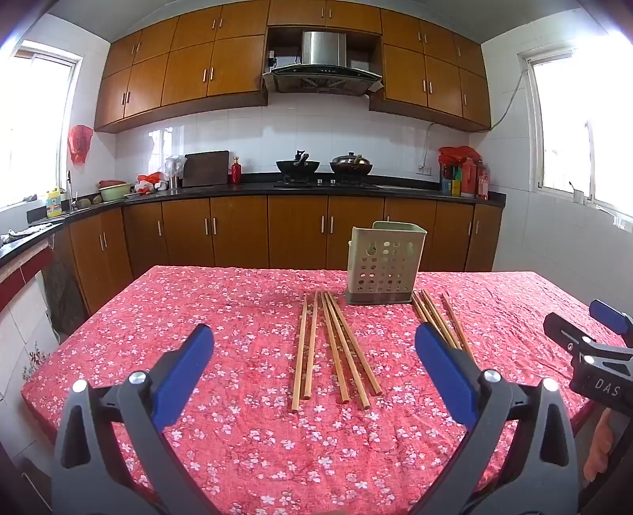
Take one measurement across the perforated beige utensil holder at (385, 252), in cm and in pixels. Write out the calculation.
True size ≈ 15.5 cm
Edges: (383, 304), (388, 221)
Size in pixels = √((388 - 383)² + (304 - 221)²) = 83 px
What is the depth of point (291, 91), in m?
1.677
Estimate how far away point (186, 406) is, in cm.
19.9
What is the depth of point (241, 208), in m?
1.454
